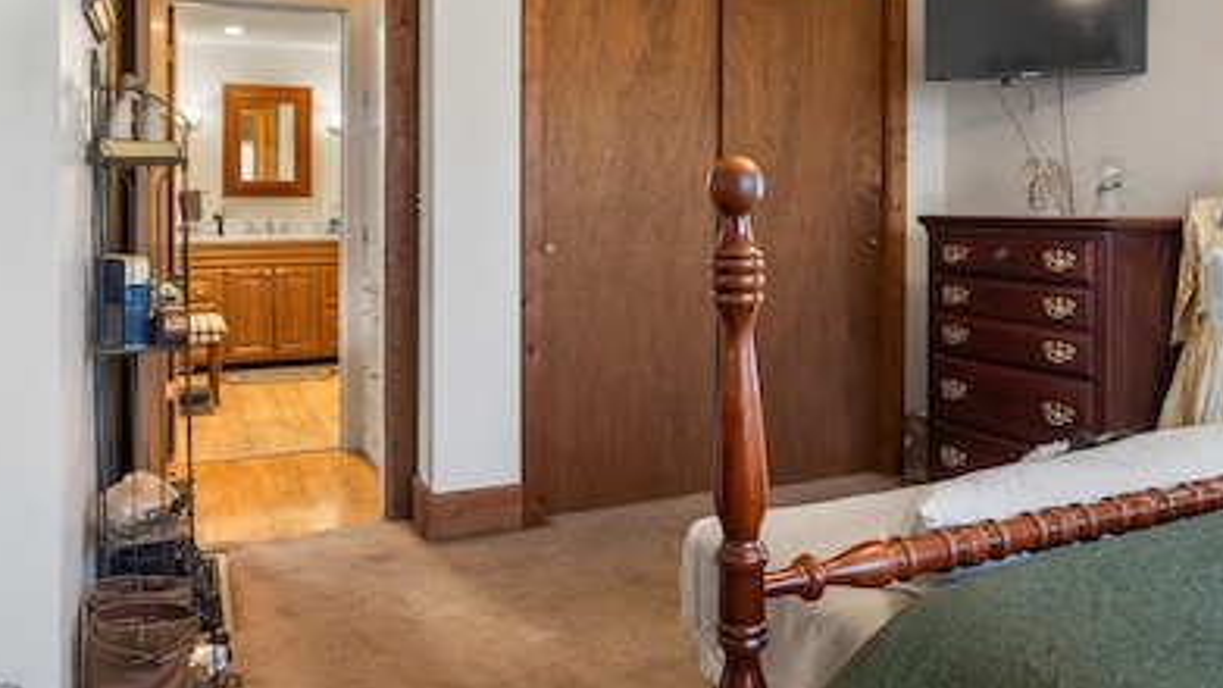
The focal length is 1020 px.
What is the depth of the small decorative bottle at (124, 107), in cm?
214.1
